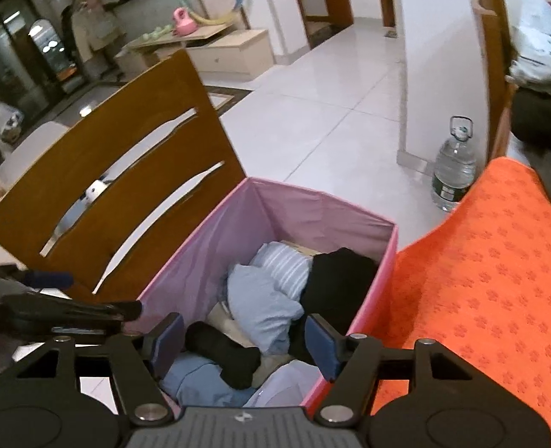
the orange cloth-covered table at pixel <487, 299> z distance from camera ... 0.22 metres.
Distance (the pale blue striped garment at pixel <286, 268>, the black garment at pixel <338, 282>) ... 0.10 metres.
dist the orange cloth-covered table at pixel <487, 299> to the pink fabric box at pixel <193, 256> ... 0.41 metres.
extra camera distance the spot at <203, 37> compared to the black garment at pixel <338, 282> ... 1.62 metres.
range the spot at <95, 4> to the spot at <37, 112> ... 1.47 metres.
